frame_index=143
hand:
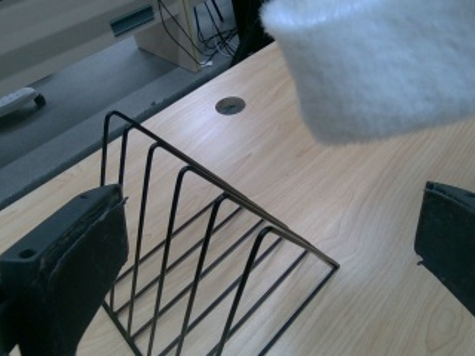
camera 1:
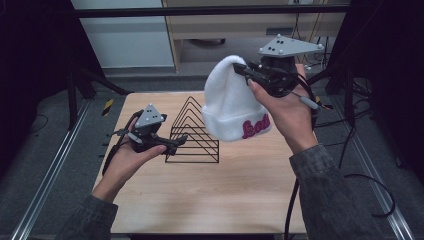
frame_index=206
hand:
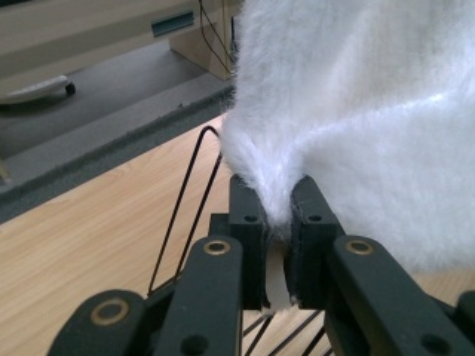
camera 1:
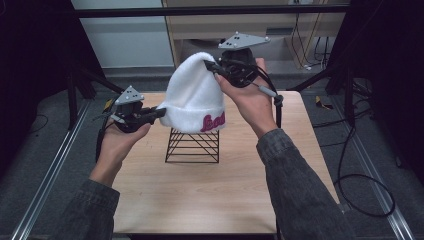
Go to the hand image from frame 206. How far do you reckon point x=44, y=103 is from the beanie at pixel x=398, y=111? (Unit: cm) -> Best guess: 194cm.
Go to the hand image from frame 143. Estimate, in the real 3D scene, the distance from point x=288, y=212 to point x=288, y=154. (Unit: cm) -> roughly 10cm
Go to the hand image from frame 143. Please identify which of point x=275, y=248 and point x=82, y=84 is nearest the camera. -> It's point x=275, y=248.
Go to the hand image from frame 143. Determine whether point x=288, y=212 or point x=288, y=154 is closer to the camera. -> Point x=288, y=212 sits closer.
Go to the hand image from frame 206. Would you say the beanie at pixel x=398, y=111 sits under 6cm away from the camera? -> no
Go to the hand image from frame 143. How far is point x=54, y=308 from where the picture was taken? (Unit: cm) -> It's about 6cm away.
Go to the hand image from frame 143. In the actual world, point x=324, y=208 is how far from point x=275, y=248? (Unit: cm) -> It comes to 8cm.
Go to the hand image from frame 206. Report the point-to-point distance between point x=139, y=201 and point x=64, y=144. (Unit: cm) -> They're about 121cm apart.
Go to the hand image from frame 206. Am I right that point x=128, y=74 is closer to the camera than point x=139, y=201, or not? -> no
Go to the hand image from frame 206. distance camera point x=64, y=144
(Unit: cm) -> I'd say 144cm.
